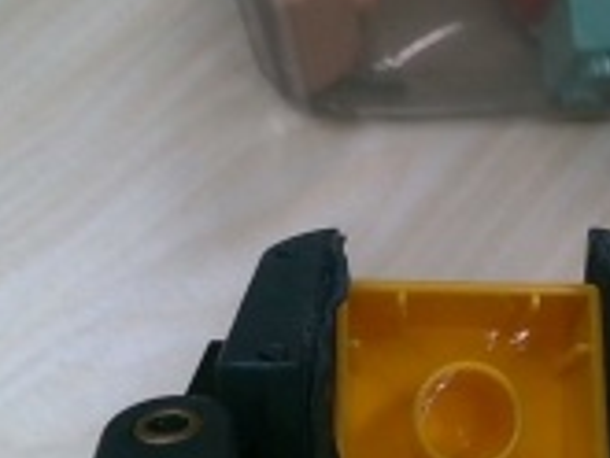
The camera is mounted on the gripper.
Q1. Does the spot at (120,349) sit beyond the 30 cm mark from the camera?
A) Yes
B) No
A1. B

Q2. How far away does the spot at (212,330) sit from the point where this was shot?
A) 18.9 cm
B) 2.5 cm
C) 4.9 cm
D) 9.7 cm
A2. A

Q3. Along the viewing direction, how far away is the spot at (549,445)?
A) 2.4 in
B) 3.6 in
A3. B

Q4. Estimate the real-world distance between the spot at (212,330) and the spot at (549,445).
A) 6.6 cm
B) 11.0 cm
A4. B

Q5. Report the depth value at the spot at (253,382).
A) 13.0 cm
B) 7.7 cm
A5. B

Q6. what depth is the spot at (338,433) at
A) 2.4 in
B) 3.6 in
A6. B

